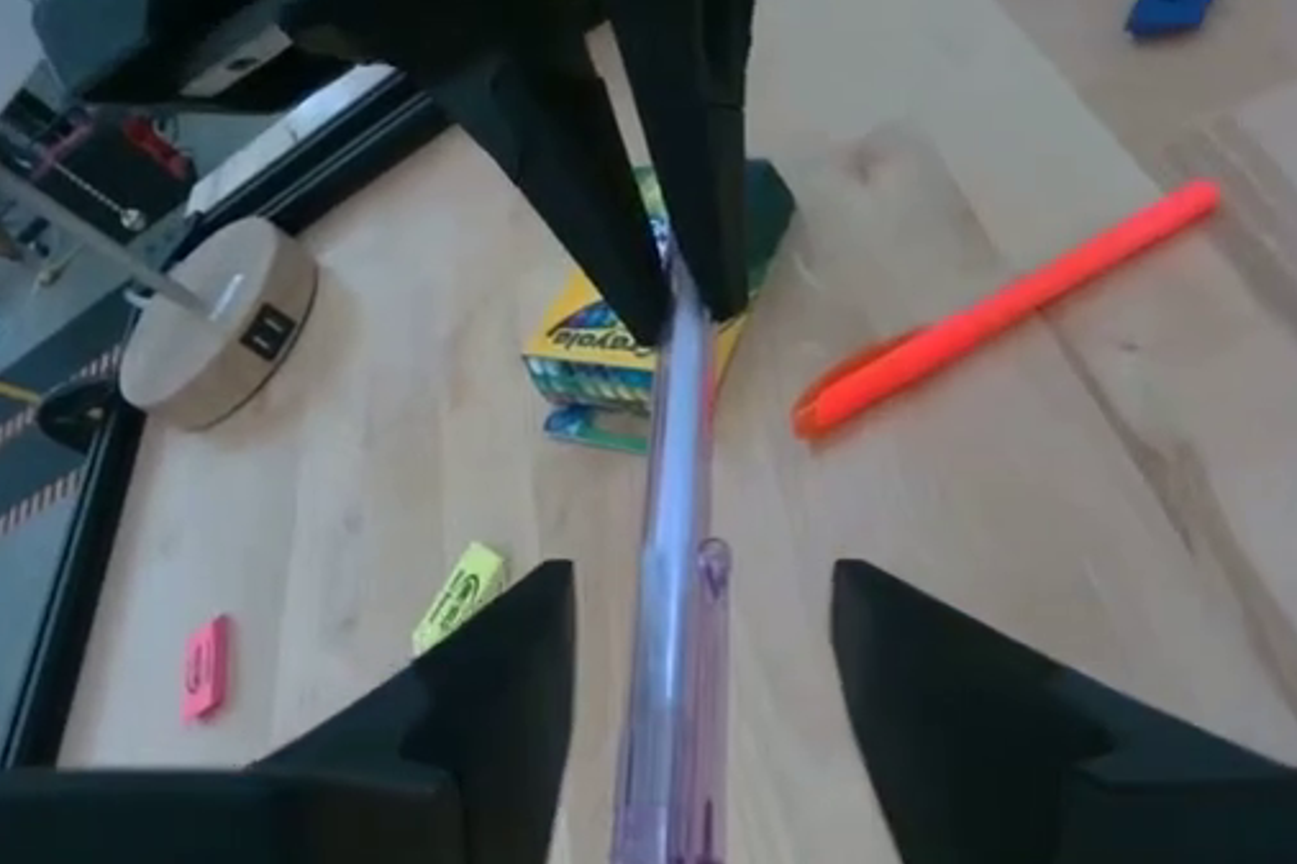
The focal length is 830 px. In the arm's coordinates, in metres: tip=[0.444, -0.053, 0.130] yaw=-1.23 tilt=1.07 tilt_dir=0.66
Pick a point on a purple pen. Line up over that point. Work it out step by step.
Purple pen: pixel (672, 626)
Where the gripper would land: (707, 600)
Error right in the picture ~ 0.000 m
Error up in the picture ~ -0.007 m
Picture right, in the arm's axes = (cos(yaw), sin(yaw)) = (cos(-1.23), sin(-1.23)) = (0.334, -0.942)
Picture up, in the arm's axes = (-sin(yaw), cos(yaw)) = (0.942, 0.334)
Move = error right * picture right + error up * picture up = 0.000 * (0.334, -0.942) + (-0.007) * (0.942, 0.334) = (-0.007, -0.002) m
New position = tip + move = (0.444, -0.053) + (-0.007, -0.002) = (0.437, -0.055) m
Distance to move = sqrt((-0.007)**2 + (-0.002)**2) = 0.007 m
Already lined up (within 0.02 m)? 0.007 < 0.02, so yes
